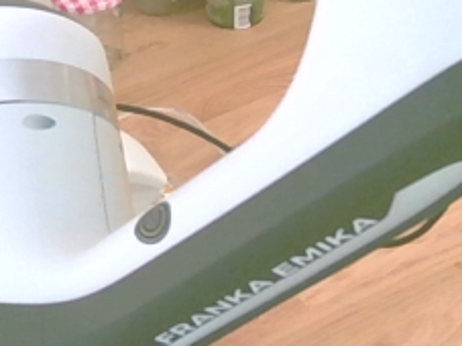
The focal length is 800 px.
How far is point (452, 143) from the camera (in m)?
0.206
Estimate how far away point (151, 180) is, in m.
0.482
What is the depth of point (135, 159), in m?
0.471
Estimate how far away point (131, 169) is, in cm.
45.8
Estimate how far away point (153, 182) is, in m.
0.486
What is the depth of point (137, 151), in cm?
48.8
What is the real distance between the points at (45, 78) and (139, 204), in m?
0.201
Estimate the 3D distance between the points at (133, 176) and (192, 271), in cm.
23.0
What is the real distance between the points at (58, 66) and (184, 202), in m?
0.103
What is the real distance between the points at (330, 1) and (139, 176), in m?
0.265
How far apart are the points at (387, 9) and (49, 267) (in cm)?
13.8
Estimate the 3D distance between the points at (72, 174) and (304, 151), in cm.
10.8
